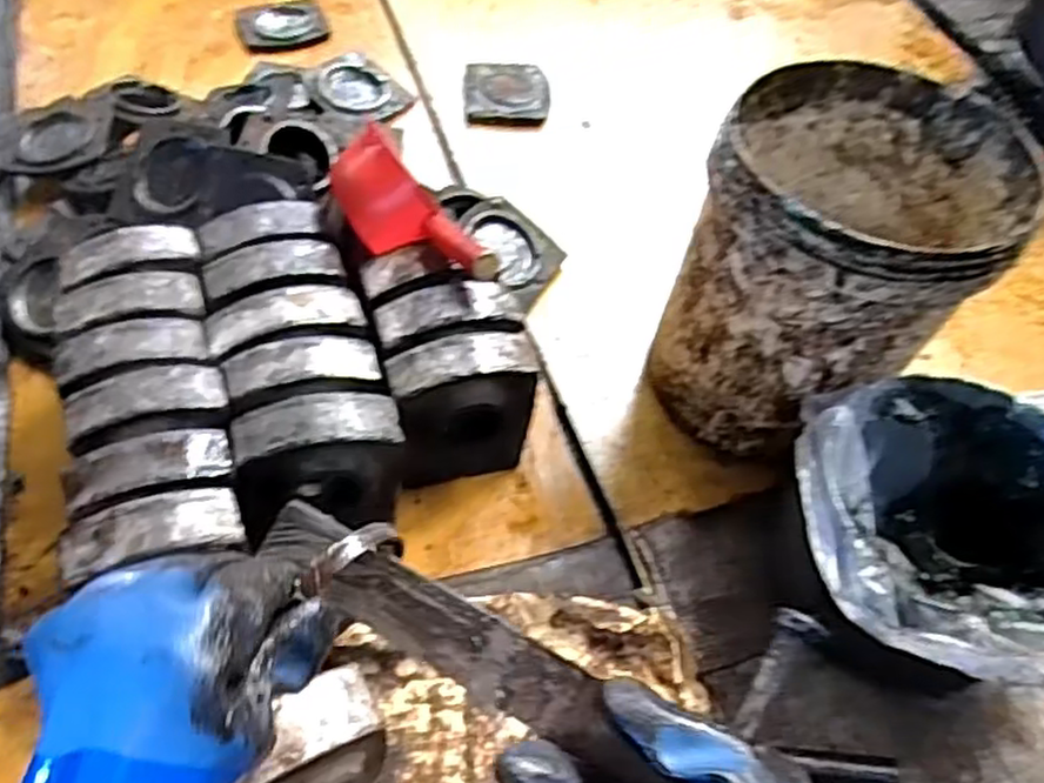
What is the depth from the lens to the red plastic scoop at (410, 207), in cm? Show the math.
Edges: (362, 129), (493, 279)
Actual size across the line of sight: about 21.9 cm
Size in the image = sqrt((493 - 362)^2 + (279 - 129)^2) = 199 px
Focal length: about 840 px
Depth = focal length * actual size / size in the image = 840 * 21.9 / 199 = 92.4 cm
